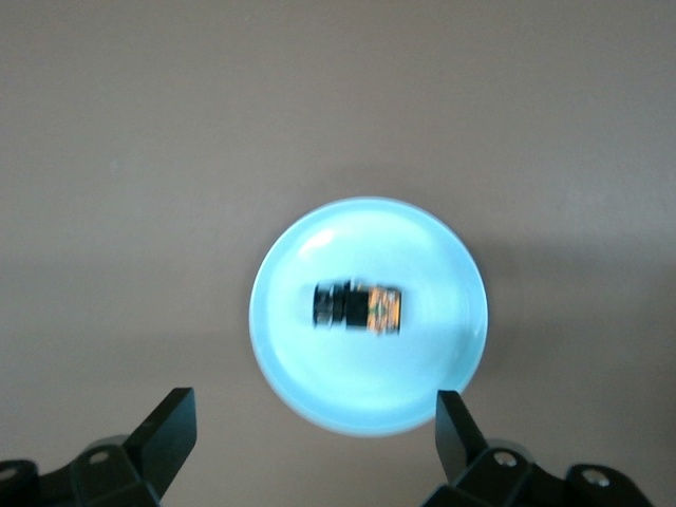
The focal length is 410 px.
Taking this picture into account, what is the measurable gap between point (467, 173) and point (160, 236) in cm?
26.1

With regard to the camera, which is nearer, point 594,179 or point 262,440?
point 594,179

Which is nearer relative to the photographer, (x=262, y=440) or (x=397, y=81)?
(x=397, y=81)

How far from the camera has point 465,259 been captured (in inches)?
12.42

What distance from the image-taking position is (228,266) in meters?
0.345

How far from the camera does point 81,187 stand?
1.147 feet

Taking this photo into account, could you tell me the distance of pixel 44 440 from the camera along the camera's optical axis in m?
0.364

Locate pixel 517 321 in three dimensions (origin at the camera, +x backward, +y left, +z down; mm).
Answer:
(-332, -143, 52)

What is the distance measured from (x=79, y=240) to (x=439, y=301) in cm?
31.1

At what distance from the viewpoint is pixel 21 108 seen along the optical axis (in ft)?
1.146

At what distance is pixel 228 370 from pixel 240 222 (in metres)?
0.127

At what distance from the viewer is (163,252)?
13.70 inches

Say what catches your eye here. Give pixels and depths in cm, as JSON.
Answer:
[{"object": "blue plate", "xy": [317, 381], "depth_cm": 33.9}, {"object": "orange switch", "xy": [359, 307], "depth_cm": 31.2}]

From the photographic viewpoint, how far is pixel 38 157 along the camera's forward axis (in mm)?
351

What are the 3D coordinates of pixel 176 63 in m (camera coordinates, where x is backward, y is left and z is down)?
(-0.339, 0.137, -0.162)

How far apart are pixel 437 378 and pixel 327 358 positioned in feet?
0.297

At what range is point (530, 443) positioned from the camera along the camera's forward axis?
1.104 feet
